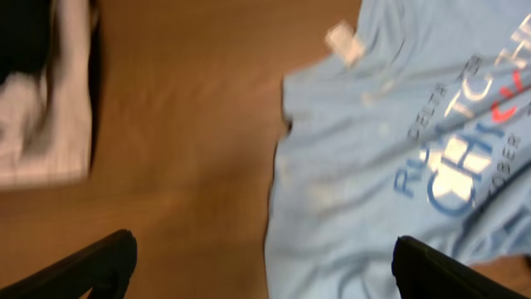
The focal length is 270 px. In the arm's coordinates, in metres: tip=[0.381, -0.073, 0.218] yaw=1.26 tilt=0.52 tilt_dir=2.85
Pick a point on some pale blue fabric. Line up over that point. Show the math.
Pale blue fabric: pixel (369, 156)
Where the gripper would land: (267, 190)
Gap right in the picture: about 0.121 m
Gap up in the picture: about 0.041 m
Picture right, in the arm's axes = (cos(yaw), sin(yaw)) = (cos(1.26), sin(1.26)) = (0.306, 0.952)
Picture up, in the arm's axes = (-sin(yaw), cos(yaw)) = (-0.952, 0.306)
Move = gap right * picture right + gap up * picture up = 0.121 * (0.306, 0.952) + 0.041 * (-0.952, 0.306) = (-0.002, 0.128) m
Target = tip + move = (0.381, -0.073) + (-0.002, 0.128) = (0.379, 0.055) m
Distance to move = sqrt((-0.002)^2 + 0.128^2) = 0.128 m
Lined up before the move (within 0.02 m)? 0.128 >= 0.02, so no
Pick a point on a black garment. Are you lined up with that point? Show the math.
Black garment: pixel (25, 13)
Where the gripper would land: (267, 190)
Gap right in the picture: about -0.208 m
Gap up in the picture: about 0.157 m
Picture right, in the arm's axes = (cos(yaw), sin(yaw)) = (cos(1.26), sin(1.26)) = (0.306, 0.952)
Picture up, in the arm's axes = (-sin(yaw), cos(yaw)) = (-0.952, 0.306)
Move = gap right * picture right + gap up * picture up = -0.208 * (0.306, 0.952) + 0.157 * (-0.952, 0.306) = (-0.213, -0.150) m
Target = tip + move = (0.381, -0.073) + (-0.213, -0.150) = (0.168, -0.223) m
Distance to move = sqrt((-0.213)^2 + (-0.150)^2) = 0.261 m
Lined up (within 0.02 m)? 0.261 >= 0.02, so no
